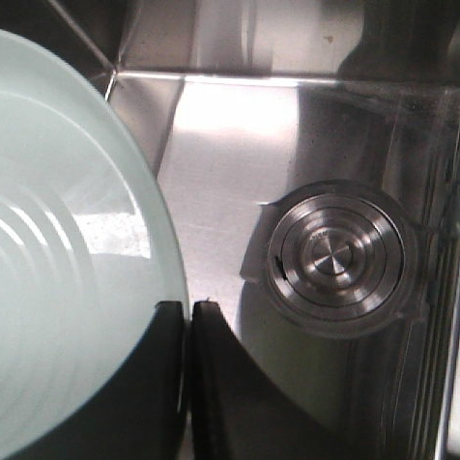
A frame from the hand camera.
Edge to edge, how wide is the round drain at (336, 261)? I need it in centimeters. 11.5 cm, roughly.
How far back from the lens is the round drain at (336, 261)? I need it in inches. Around 16.8 in.
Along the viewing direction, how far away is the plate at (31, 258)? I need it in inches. The plate at (31, 258) sits about 6.4 in away.
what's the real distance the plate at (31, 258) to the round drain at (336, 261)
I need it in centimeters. Somewhere around 32.1 cm.
